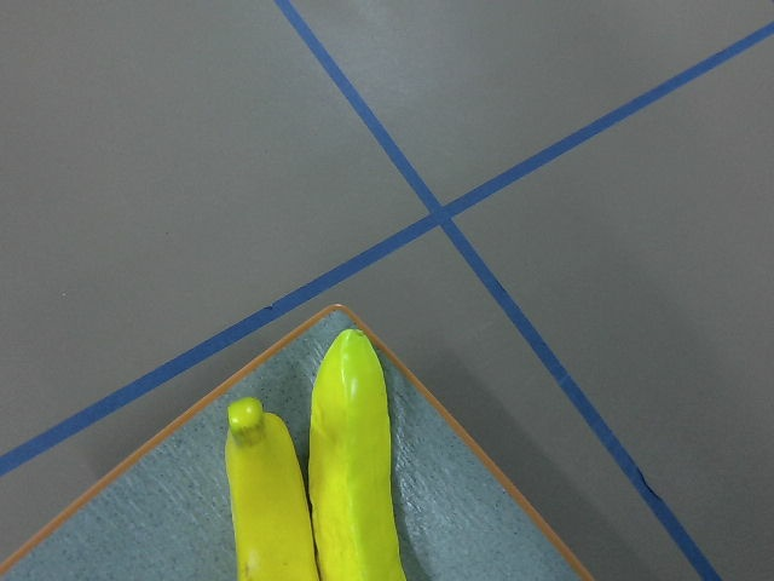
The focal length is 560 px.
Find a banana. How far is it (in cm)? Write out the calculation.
Location: (270, 508)
Endpoints: (231, 494), (302, 486)
Span in the image = sqrt((302 - 231)^2 + (494 - 486)^2) = 71 px
Actual span ≈ 3.1 cm
Distance = focal length * actual span / span in the image = 560 * 3.1 / 71 = 24.5 cm
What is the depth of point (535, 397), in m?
0.360
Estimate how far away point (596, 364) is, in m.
0.373
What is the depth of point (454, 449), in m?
0.285
